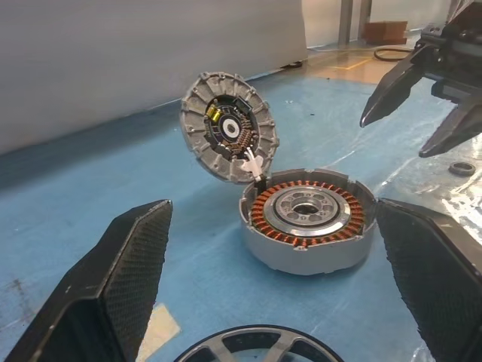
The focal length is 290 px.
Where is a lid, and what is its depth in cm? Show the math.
Position in the image: (227, 120)
Edge pixels: (190, 88), (269, 168)
Size in pixels = √((269 − 190)² + (168 − 88)²) = 112 px
Physical size ≈ 9.1 cm
Distance = focal length × physical size / size in pixels = 290 × 9.1 / 112 = 23.6 cm
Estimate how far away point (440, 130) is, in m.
0.185
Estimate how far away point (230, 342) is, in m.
0.151
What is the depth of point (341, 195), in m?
0.219
